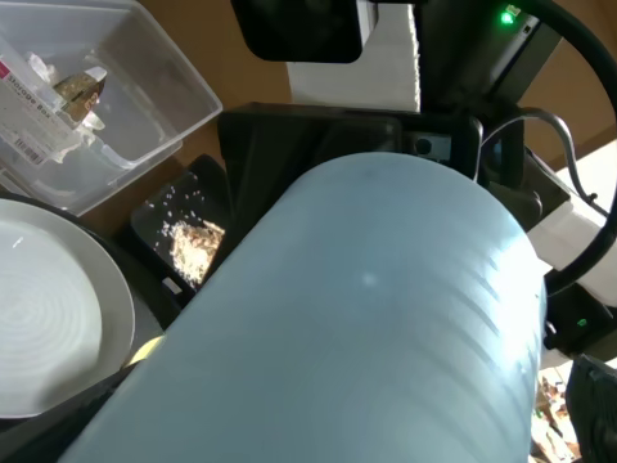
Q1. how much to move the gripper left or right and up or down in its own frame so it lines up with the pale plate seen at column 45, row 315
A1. 0.28 m to the left, 0.15 m down

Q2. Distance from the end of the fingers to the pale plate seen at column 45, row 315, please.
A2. 0.38 m

